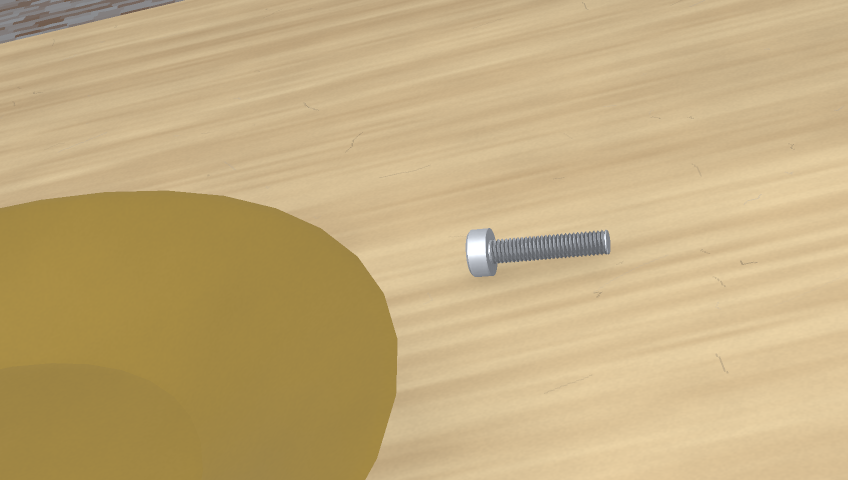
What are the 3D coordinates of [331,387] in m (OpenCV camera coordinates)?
(-0.015, 0.025, 0.259)

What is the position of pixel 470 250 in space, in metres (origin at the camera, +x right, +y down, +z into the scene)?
(0.009, 0.002, 0.303)

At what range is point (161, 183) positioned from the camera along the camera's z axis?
0.38 m

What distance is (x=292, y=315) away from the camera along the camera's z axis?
11.16 inches

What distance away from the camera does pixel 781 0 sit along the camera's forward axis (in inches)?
15.34

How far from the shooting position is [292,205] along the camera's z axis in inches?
13.94

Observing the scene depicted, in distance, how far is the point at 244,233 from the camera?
0.31 m

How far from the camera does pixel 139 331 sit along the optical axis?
0.31 meters

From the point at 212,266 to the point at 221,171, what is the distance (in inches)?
2.97

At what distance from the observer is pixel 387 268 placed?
32.0cm

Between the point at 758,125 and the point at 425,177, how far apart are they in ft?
0.24

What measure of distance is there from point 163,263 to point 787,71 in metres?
0.15

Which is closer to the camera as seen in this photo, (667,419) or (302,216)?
(667,419)

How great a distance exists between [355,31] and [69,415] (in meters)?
0.18

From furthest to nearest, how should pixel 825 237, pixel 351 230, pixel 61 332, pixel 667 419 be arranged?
pixel 351 230 > pixel 61 332 > pixel 825 237 > pixel 667 419

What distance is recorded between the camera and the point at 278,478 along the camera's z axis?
24.7cm

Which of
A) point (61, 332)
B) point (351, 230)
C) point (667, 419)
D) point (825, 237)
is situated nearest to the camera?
point (667, 419)

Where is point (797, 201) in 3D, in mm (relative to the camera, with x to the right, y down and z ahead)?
(74, -8, 307)

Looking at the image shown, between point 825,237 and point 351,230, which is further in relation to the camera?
point 351,230

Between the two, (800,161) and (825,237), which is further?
(800,161)

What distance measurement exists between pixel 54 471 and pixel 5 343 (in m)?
0.05

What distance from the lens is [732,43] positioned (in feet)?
1.23

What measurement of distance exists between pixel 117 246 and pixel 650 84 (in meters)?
0.13
